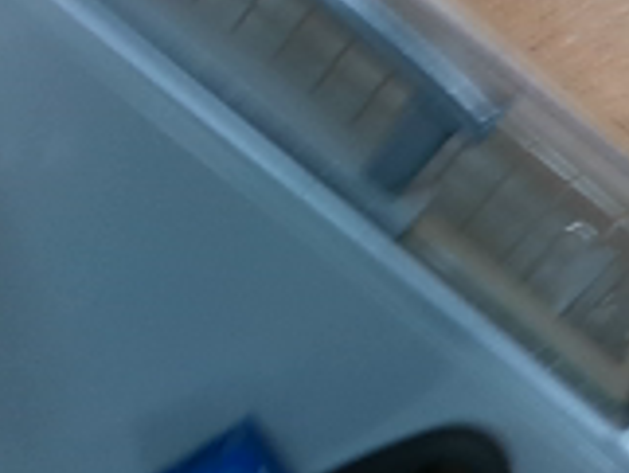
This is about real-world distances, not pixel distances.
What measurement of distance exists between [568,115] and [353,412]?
0.191 meters

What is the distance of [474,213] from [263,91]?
0.413 ft

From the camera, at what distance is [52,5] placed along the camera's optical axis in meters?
0.325

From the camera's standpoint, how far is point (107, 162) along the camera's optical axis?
331 mm

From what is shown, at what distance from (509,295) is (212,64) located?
0.103 meters

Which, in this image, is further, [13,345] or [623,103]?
[623,103]

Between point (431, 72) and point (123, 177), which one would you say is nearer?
point (431, 72)

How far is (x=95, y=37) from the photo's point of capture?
324mm

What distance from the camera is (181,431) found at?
13.54 inches

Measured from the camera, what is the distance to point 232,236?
0.326 m

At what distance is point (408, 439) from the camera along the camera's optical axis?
0.860 feet

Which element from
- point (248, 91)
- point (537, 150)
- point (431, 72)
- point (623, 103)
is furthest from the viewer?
point (623, 103)

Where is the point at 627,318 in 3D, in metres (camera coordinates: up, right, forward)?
(-0.025, 0.096, 0.368)

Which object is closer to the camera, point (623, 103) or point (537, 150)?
point (537, 150)

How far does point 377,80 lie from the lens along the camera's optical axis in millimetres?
344

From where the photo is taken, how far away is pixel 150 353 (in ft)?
1.118

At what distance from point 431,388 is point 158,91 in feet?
0.358

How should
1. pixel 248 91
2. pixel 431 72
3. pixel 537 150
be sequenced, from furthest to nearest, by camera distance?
1. pixel 537 150
2. pixel 248 91
3. pixel 431 72

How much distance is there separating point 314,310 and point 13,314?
92mm

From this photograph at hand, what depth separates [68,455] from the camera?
35.6 centimetres

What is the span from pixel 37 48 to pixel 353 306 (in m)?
0.112

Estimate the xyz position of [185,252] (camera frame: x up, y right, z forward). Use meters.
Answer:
(-0.004, -0.036, 0.331)

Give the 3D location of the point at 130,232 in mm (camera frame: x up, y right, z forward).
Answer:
(1, -51, 334)
